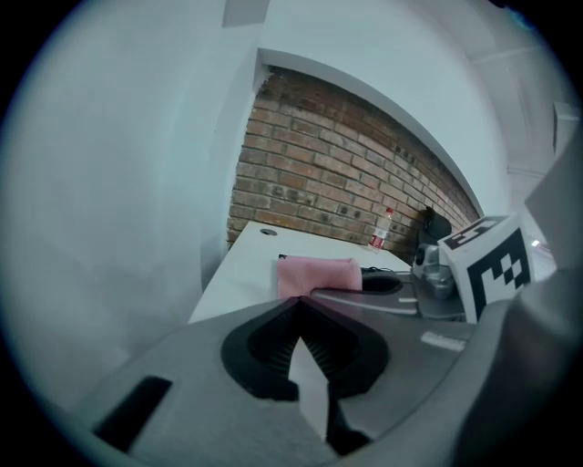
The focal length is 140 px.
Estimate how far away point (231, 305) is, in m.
0.18
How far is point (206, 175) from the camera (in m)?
0.34
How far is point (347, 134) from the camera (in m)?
0.52
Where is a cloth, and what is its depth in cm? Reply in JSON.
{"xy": [317, 274], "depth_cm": 14.1}
